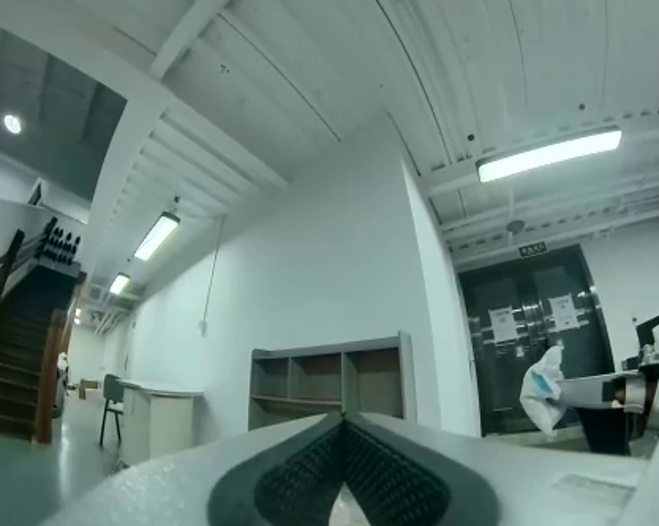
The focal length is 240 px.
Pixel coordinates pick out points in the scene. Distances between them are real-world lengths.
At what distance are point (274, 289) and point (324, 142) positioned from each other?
122.1 centimetres

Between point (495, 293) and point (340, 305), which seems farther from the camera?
point (495, 293)

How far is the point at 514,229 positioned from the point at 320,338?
228.6cm

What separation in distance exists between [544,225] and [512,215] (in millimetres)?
958

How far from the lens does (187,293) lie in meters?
2.51

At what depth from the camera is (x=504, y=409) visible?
2.23 meters

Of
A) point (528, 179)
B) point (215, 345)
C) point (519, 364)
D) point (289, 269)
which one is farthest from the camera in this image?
point (519, 364)

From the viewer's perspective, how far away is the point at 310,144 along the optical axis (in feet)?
6.10

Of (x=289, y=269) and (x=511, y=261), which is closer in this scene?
(x=289, y=269)

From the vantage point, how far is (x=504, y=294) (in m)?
2.83

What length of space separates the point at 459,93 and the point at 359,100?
705 millimetres

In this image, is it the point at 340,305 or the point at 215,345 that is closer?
the point at 340,305

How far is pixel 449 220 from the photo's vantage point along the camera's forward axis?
2.62 meters

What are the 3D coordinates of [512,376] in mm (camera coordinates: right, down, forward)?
(2368, 1384, 2365)

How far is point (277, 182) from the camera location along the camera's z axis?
6.431 feet

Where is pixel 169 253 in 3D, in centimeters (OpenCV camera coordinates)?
(-234.4, -19.8, 316.9)

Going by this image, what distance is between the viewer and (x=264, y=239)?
74.37 inches

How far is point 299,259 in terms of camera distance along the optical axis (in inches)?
60.34

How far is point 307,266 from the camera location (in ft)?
4.81

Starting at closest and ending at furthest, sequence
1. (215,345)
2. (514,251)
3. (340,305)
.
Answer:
(340,305) → (215,345) → (514,251)

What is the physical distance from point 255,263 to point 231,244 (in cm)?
56.3

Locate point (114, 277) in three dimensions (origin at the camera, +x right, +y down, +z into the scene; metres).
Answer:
(-4.099, 0.130, 3.673)

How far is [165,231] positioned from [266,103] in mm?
1578
